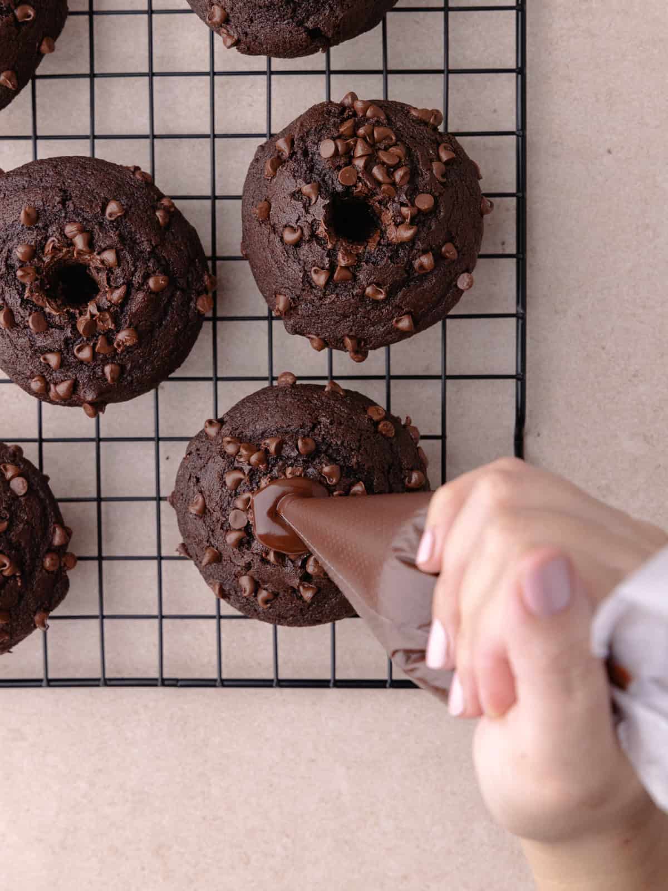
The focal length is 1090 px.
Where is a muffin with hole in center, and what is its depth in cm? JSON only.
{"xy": [363, 224], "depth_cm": 37.8}
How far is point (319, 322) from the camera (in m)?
0.38
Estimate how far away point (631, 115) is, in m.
0.42
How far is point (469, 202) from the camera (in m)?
0.37
